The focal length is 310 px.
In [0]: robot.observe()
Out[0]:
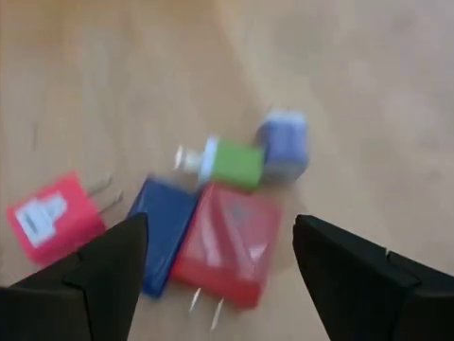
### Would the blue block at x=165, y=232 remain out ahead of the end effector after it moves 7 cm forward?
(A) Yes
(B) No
(B) No

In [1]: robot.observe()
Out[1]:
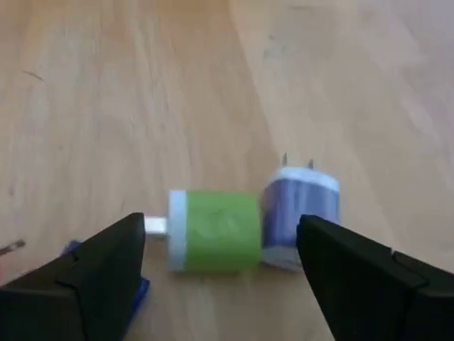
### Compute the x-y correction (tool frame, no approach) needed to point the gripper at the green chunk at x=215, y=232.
left: 0.2 cm and down: 0.2 cm

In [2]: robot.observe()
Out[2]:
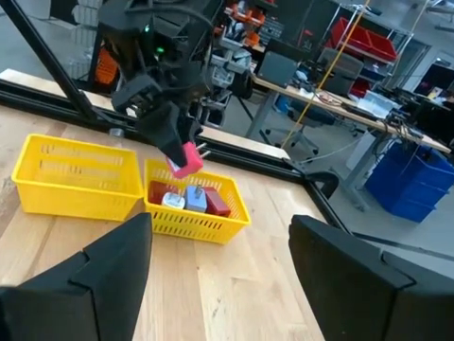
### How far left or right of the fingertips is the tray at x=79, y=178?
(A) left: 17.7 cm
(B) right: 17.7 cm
(A) left: 17.7 cm

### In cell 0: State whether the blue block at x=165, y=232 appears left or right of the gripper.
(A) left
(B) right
(A) left

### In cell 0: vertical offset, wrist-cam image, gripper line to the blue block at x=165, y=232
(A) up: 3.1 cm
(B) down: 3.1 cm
(B) down: 3.1 cm

